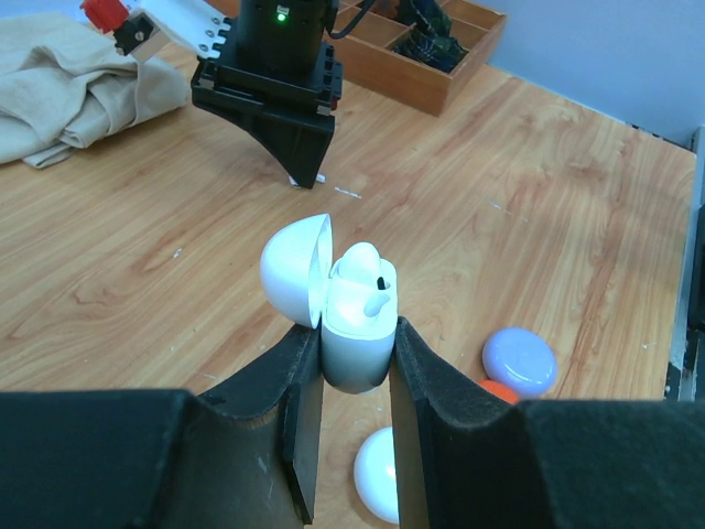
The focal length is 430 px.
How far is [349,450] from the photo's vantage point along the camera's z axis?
25.0cm

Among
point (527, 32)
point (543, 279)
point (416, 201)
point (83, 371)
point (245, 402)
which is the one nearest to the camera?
point (245, 402)

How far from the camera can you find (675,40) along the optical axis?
56.7 cm

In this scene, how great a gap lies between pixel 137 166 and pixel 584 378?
39.8 cm

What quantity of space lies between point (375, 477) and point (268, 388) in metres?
0.17

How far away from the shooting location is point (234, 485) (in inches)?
2.08

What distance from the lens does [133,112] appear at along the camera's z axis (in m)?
0.37

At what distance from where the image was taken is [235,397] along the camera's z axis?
2.97 inches

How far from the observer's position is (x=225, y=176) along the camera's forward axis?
15.02 inches

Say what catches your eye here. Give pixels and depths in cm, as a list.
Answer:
- white charging case (357, 343): 10.8 cm

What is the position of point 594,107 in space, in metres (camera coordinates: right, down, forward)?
(0.366, -0.251, 0.663)

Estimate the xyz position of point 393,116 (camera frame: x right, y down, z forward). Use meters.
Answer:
(0.039, -0.174, 0.491)

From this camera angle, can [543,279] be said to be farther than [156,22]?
Yes

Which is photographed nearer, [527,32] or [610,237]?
[610,237]

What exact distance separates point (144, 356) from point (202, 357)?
0.113ft

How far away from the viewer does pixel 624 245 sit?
0.41 m

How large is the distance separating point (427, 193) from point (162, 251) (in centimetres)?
23.9

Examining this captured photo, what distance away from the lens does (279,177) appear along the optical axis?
39.2cm
